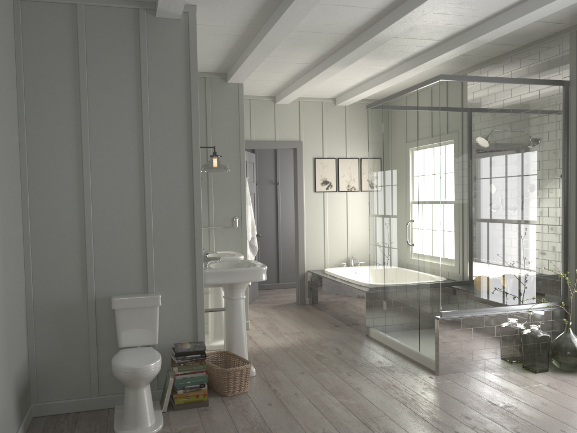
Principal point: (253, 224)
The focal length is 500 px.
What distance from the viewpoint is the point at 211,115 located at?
530cm

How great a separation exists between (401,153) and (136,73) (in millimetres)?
2405

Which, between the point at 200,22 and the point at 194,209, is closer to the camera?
the point at 194,209

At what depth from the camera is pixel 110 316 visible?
342 centimetres

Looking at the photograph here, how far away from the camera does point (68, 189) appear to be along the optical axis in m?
3.33

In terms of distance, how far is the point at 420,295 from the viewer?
167 inches

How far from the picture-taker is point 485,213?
159 inches

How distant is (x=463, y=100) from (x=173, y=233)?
8.19 ft

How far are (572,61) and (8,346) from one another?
4.66 meters

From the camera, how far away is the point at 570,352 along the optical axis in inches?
153

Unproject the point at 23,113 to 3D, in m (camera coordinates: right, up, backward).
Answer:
(-1.50, 0.72, -3.24)

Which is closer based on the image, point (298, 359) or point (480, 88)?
point (480, 88)

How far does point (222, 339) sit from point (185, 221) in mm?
1708

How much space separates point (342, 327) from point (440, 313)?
1.65 metres

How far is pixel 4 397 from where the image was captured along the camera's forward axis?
265cm

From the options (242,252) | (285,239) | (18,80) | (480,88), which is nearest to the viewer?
(18,80)

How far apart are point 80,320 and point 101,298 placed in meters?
0.20

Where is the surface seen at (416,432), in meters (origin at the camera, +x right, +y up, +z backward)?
(0.98, -1.25, -2.98)

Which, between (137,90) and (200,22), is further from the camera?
(200,22)

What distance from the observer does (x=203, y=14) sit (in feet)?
12.0

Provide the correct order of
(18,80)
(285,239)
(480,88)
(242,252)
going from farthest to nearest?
(285,239) > (242,252) > (480,88) > (18,80)

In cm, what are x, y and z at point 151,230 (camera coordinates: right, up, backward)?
(-71, -5, -346)

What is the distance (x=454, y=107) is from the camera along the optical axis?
392cm
